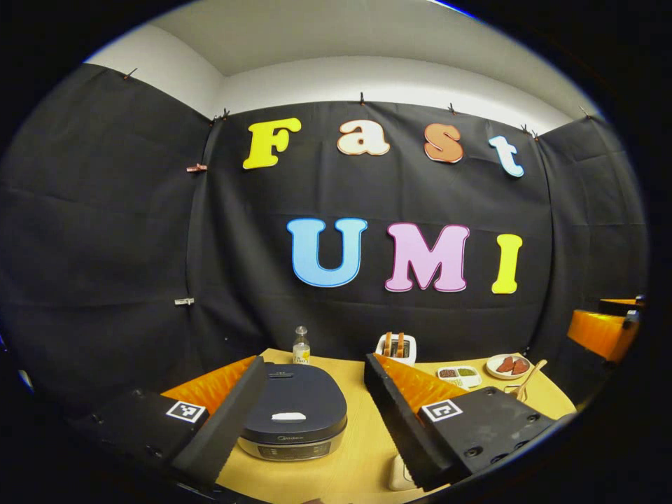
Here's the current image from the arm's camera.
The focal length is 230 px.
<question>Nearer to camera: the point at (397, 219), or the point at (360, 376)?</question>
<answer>The point at (360, 376) is nearer.</answer>
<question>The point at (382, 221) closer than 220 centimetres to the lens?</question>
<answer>yep</answer>
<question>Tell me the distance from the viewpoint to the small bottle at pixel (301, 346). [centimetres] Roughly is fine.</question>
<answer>Roughly 73 centimetres from the viewpoint.</answer>
